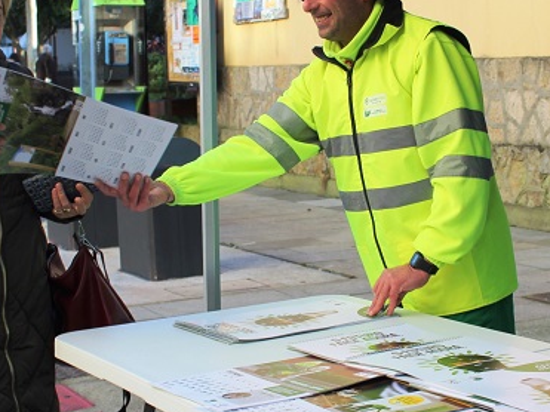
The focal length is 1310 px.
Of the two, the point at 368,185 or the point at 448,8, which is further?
the point at 448,8

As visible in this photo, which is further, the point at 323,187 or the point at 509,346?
the point at 323,187

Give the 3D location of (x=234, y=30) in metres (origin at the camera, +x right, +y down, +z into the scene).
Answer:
(-0.53, -2.35, 17.58)

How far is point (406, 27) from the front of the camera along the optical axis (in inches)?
142

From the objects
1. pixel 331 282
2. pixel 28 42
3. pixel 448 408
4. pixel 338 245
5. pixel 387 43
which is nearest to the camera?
pixel 448 408

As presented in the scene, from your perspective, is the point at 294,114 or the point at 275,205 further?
the point at 275,205

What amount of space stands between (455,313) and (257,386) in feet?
3.25

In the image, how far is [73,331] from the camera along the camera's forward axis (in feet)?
11.7

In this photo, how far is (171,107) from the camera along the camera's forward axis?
64.0ft

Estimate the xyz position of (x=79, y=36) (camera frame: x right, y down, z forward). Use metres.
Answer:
(-2.13, -1.85, 14.40)

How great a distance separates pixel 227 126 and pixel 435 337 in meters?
15.0

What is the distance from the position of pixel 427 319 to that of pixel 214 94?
124cm

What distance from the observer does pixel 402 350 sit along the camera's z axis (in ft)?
10.0

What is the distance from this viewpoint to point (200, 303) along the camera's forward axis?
28.4 ft

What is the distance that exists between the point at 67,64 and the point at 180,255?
25879 millimetres

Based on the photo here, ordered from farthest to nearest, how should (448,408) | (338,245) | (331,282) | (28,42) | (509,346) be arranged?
1. (28,42)
2. (338,245)
3. (331,282)
4. (509,346)
5. (448,408)

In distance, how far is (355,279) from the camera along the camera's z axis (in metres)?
9.28

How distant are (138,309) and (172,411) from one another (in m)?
5.74

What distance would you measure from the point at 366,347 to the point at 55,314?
3.08 feet

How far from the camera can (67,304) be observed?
357cm

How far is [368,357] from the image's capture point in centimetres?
299

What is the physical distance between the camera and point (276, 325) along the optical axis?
3519 mm

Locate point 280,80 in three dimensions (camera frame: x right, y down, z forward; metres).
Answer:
(0.08, -1.56, 16.28)
